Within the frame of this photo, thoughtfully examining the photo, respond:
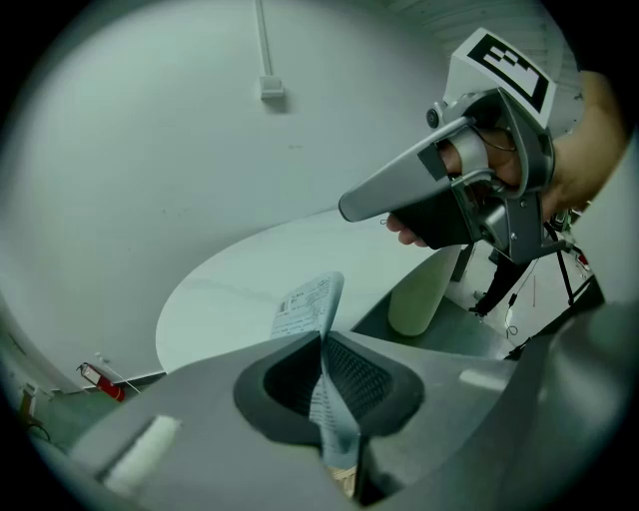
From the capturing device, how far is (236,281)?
0.327 m

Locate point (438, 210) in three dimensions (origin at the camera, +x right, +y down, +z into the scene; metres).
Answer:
(0.095, -0.039, 0.102)

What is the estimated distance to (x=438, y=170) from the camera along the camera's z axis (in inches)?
2.51

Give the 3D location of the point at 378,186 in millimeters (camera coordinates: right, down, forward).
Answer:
(36, -45, 87)

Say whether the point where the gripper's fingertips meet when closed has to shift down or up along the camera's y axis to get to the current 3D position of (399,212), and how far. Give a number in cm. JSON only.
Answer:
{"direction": "up", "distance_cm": 9.1}

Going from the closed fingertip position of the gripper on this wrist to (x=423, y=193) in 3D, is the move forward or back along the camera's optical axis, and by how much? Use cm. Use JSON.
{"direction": "back", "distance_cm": 3.6}

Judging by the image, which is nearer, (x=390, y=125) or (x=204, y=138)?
(x=204, y=138)

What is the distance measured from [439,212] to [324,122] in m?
0.715

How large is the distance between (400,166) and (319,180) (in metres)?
0.652

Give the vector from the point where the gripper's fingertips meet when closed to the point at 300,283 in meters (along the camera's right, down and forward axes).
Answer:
(-0.051, 0.000, 0.184)

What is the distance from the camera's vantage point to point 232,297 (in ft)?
0.927

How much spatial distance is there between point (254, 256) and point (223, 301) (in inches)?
6.90

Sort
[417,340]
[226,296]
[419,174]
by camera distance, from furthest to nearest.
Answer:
[417,340], [226,296], [419,174]

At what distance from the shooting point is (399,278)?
0.858ft

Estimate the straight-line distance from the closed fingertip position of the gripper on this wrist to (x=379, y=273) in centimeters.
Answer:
20.4

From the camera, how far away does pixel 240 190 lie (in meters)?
0.513

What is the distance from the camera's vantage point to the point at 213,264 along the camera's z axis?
42.2 cm

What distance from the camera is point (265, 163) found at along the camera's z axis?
1.684 ft

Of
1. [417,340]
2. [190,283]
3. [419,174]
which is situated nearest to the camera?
[419,174]

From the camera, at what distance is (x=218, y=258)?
0.455 metres

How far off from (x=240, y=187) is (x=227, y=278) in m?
0.373

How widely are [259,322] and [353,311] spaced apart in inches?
6.03

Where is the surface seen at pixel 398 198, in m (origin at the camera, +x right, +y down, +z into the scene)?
(0.048, -0.037, 0.084)

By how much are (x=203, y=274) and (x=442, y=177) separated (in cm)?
53.2

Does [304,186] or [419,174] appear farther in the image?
[304,186]

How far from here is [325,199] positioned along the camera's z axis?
0.699 m

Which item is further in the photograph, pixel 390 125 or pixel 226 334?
pixel 390 125
